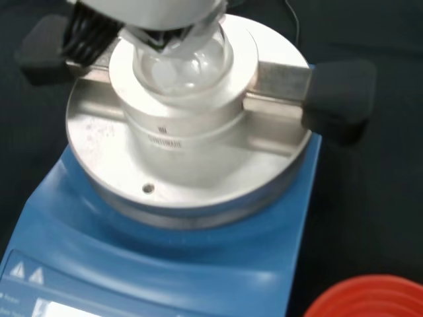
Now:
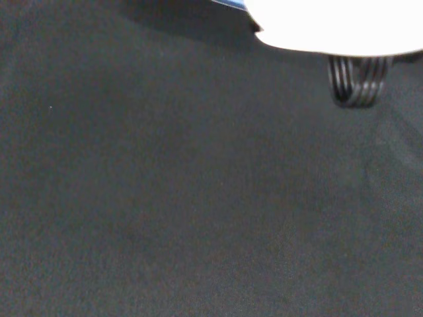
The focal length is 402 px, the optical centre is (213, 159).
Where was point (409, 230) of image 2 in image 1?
out of view
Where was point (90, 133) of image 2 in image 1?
out of view
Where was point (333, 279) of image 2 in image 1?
out of view
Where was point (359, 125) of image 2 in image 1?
out of view
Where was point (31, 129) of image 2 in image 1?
out of view
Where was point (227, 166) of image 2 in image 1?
out of view
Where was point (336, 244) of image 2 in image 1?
out of view
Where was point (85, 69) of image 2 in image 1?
out of view
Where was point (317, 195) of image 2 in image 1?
out of view
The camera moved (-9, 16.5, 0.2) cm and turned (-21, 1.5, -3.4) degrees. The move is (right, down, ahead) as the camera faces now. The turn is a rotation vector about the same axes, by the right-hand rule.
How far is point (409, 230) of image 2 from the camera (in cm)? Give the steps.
In image 1: out of view, so can't triangulate
Depth ≈ 23.0 cm
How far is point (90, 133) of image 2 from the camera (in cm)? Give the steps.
In image 1: out of view, so can't triangulate
Depth ≈ 24.7 cm
